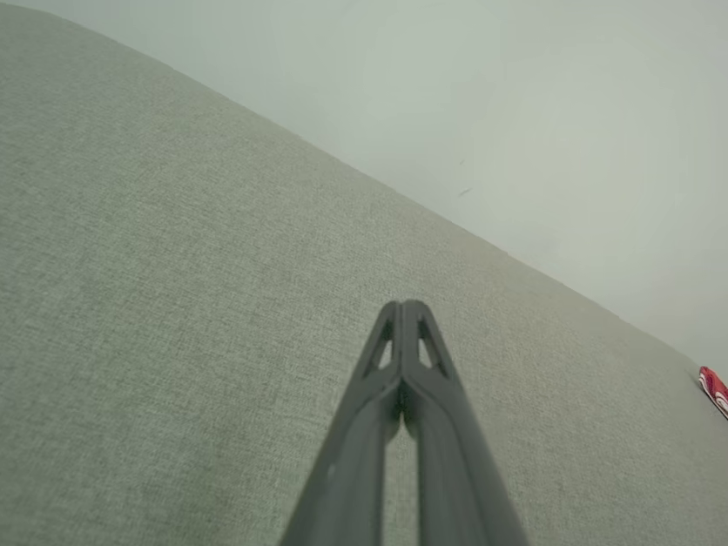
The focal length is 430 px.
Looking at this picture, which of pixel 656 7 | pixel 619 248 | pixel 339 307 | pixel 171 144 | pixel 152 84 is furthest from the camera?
pixel 619 248

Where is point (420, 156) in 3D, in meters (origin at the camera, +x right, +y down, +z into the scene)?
(0.078, -0.162, 0.587)

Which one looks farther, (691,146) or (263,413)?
(691,146)

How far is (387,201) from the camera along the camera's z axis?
383 millimetres

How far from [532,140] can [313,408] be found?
1.705 feet

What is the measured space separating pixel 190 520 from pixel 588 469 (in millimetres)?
226

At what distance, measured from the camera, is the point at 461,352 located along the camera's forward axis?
0.867ft

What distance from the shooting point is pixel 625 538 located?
227mm

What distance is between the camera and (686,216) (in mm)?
625

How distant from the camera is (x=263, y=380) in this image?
0.185 meters

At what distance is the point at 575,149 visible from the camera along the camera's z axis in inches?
22.60

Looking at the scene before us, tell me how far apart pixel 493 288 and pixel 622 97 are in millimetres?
382

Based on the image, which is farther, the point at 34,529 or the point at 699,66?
the point at 699,66

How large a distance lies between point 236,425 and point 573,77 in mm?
570

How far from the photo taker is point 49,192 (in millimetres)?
202

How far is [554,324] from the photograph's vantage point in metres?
0.374

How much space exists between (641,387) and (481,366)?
0.218 meters

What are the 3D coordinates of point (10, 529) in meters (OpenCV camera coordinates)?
(-0.095, 0.069, 0.115)

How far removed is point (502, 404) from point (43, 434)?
218 millimetres

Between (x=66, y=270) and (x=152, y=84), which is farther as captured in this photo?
(x=152, y=84)

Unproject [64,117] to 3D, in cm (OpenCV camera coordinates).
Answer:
(-17.2, -9.0, 25.1)

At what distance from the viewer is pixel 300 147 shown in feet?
1.254

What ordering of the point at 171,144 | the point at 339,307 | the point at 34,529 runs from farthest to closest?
the point at 171,144, the point at 339,307, the point at 34,529
